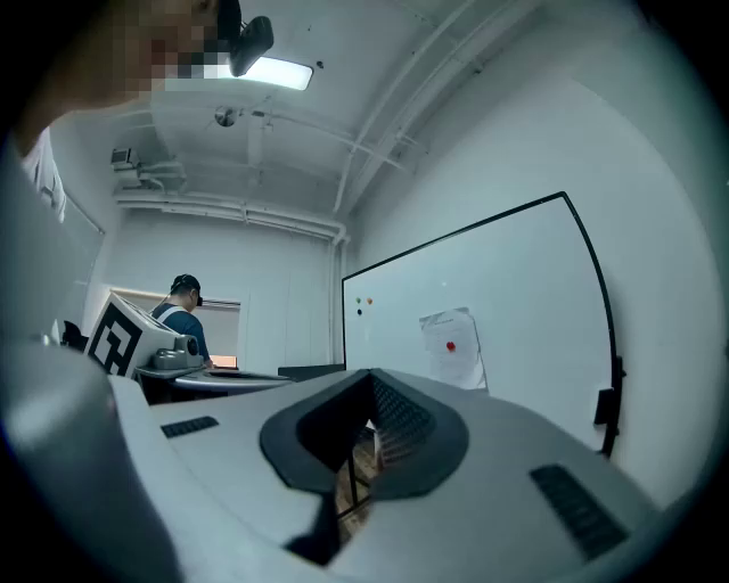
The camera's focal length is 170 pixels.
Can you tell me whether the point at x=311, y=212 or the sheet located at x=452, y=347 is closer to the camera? sheet located at x=452, y=347
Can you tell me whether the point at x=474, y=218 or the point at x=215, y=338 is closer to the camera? point at x=474, y=218
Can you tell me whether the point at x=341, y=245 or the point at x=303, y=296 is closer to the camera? point at x=303, y=296
